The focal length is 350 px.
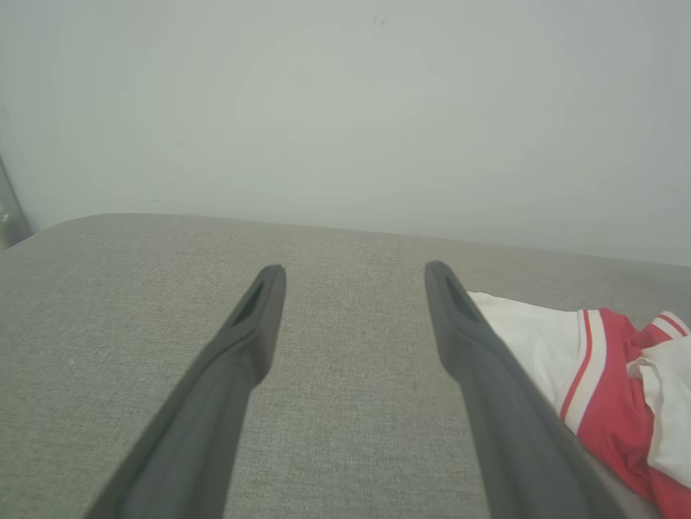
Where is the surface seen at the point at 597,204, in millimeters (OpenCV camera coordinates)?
(464, -102, 606)

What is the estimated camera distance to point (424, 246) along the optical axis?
1.439 ft

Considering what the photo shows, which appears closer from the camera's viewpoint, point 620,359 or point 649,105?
point 620,359

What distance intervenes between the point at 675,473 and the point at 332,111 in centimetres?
56.5

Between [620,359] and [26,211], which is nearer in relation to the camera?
[620,359]

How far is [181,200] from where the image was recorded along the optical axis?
66.9cm

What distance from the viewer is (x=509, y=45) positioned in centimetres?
49.2

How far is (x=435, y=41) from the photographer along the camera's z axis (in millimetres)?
498

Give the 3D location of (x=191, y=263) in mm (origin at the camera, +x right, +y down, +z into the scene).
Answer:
(-156, 4, 369)

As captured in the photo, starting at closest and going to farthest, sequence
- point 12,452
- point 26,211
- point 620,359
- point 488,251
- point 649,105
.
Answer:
point 12,452
point 620,359
point 488,251
point 649,105
point 26,211

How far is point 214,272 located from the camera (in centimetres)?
35.5

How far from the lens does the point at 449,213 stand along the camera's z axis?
2.086ft

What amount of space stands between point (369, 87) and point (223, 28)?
0.231 meters

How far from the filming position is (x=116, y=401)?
0.761 ft

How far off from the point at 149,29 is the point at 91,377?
522 mm

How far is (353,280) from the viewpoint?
0.355m

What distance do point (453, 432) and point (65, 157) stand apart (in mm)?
769

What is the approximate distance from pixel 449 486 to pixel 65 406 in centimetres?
24.0

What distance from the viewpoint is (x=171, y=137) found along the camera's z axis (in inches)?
23.90

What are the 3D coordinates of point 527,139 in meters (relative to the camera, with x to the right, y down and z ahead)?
(0.303, -0.201, 0.557)

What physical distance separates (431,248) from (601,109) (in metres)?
0.396

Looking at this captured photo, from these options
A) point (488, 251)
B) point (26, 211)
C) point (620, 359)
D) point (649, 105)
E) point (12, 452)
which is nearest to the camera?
point (12, 452)

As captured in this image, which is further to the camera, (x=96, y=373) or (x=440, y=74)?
(x=440, y=74)
